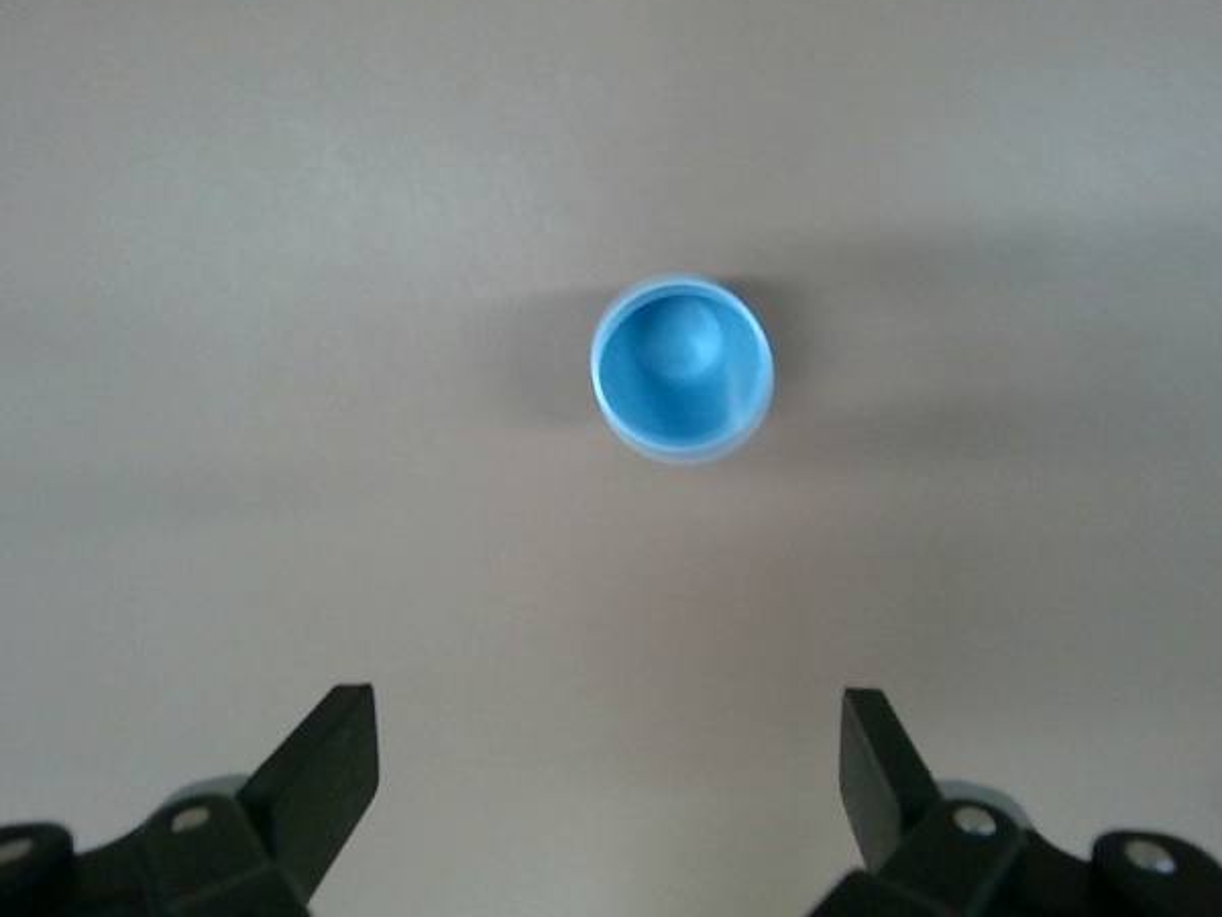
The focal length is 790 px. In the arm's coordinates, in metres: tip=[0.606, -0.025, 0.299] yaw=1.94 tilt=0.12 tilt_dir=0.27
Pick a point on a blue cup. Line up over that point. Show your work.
Blue cup: at (681, 369)
Where the gripper would land: (646, 437)
Offset right in the picture ≈ 0.020 m
Offset up in the picture ≈ 0.041 m
Picture right, in the arm's axes = (cos(yaw), sin(yaw)) = (cos(1.94), sin(1.94)) = (-0.361, 0.933)
Picture up, in the arm's axes = (-sin(yaw), cos(yaw)) = (-0.933, -0.361)
Move = offset right · picture right + offset up · picture up = 0.020 · (-0.361, 0.933) + 0.041 · (-0.933, -0.361) = (-0.045, 0.004) m
New position = tip + move = (0.606, -0.025) + (-0.045, 0.004) = (0.561, -0.021) m
Length of the move = √((-0.045)² + 0.004²) = 0.045 m
Lined up already (within 0.02 m)? 0.045 ≥ 0.02, so no
